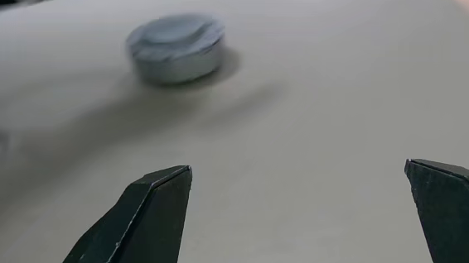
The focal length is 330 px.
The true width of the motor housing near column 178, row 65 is eight centimetres.
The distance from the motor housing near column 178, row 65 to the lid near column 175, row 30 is four centimetres.
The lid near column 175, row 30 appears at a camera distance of twenty-nine centimetres.
